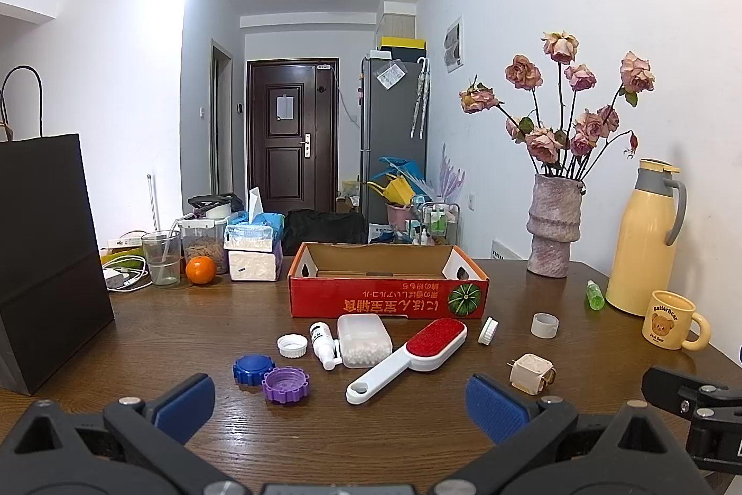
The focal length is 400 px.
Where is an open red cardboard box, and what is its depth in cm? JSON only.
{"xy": [389, 292], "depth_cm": 62.8}
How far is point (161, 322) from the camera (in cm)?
61.8
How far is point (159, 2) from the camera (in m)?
2.318
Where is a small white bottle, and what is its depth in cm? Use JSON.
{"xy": [324, 345], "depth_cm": 51.5}
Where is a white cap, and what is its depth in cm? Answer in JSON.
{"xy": [292, 346], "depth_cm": 54.0}
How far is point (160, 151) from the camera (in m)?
2.747
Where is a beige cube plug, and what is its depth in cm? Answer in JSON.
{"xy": [532, 374], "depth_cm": 43.1}
